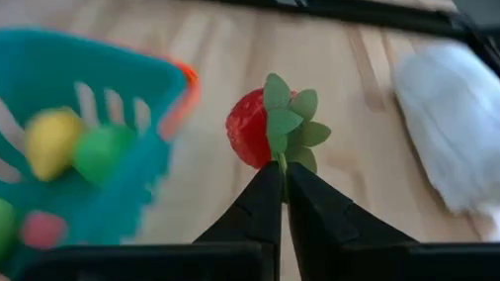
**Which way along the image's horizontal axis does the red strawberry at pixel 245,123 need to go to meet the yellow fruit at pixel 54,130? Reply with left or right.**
Left.

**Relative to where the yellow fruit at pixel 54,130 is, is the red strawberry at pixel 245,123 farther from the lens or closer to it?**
Closer.

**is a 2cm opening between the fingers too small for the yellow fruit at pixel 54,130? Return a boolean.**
True

